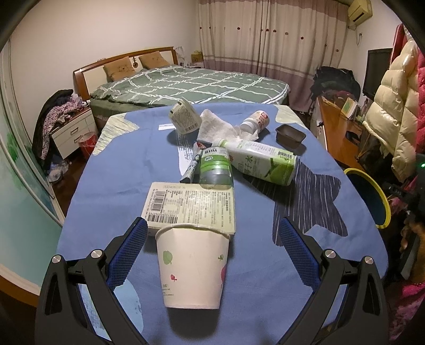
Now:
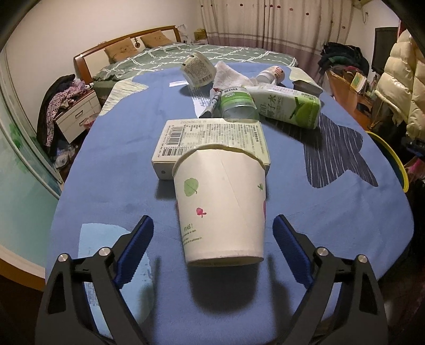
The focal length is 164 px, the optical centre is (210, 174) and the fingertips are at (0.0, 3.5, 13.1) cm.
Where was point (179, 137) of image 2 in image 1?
[162, 203]
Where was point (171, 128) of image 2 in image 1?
[155, 193]
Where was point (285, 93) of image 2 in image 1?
[262, 152]
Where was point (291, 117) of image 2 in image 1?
[266, 176]
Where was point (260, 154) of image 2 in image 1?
[227, 223]
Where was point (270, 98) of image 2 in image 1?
[247, 159]
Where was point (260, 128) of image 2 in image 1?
[232, 195]
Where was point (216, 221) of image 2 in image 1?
[183, 286]
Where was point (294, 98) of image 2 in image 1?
[270, 159]
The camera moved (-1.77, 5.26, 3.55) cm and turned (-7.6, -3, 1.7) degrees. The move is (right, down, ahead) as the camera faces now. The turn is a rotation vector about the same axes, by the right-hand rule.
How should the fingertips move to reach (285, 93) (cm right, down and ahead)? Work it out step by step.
In image 1: (262, 152)
Lens distortion: too large to triangulate
Depth by eye ≈ 20.3 cm
Right of the camera ≈ 11.0 cm
Down from the camera ≈ -12.2 cm
From the fingertips = (right, down, depth) - fingertips = (11.0, -12.2, 20.3) - (0.0, 3.5, 13.1) = (11.0, -15.7, 7.2) cm
Would the fingertips close on that exact spot? no
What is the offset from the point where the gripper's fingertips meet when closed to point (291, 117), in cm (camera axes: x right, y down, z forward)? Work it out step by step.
In image 1: (266, 176)
Lens distortion: too large to triangulate
Depth by eye ≈ 21.5 cm
Right of the camera ≈ 12.2 cm
Down from the camera ≈ -8.7 cm
From the fingertips = (right, down, depth) - fingertips = (12.2, -8.7, 21.5) - (0.0, 3.5, 13.1) = (12.2, -12.2, 8.4) cm
Would the fingertips close on that exact spot? no
